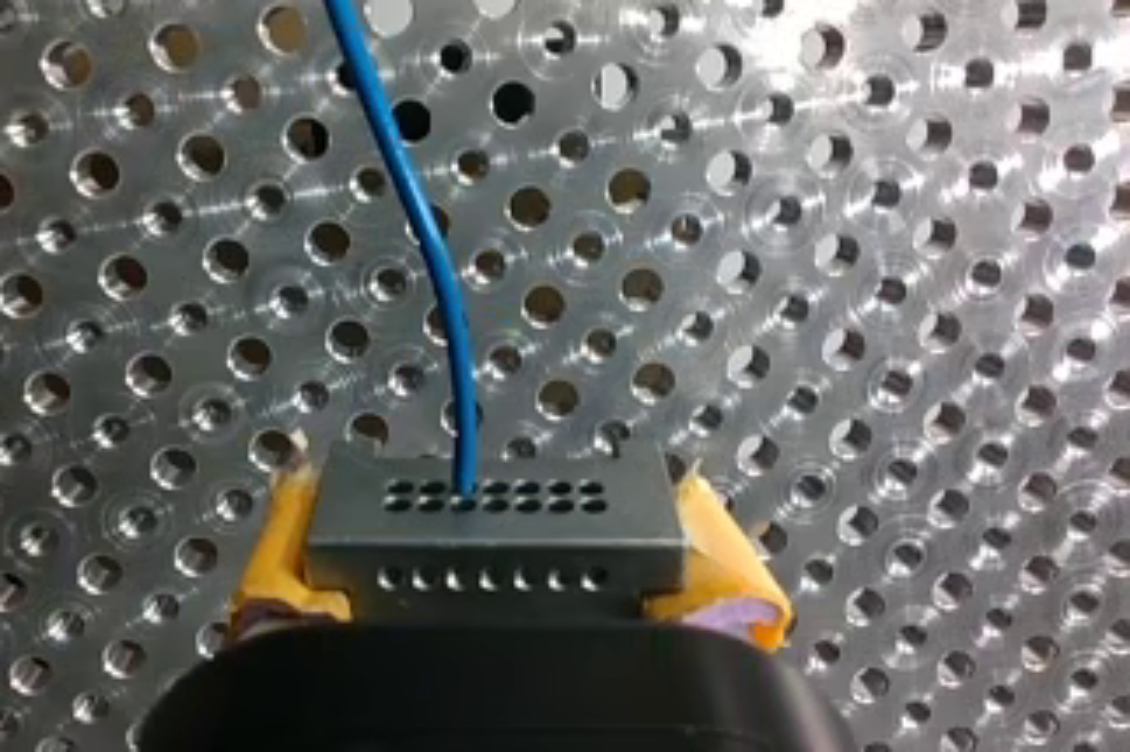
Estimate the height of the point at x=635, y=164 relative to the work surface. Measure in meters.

0.00 meters

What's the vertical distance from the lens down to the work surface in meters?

0.21 meters

